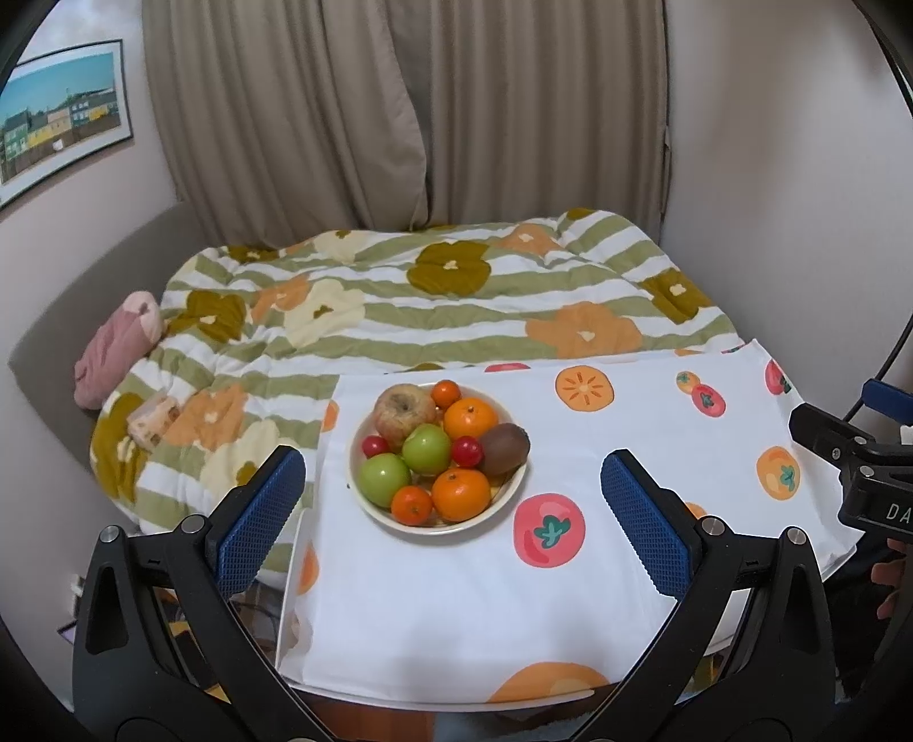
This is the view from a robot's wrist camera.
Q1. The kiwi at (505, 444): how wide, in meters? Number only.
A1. 0.049

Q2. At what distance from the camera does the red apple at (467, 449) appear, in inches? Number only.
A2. 12.7

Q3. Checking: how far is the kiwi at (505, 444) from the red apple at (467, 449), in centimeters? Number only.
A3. 4.0

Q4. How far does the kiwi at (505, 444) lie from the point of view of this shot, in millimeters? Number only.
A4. 334

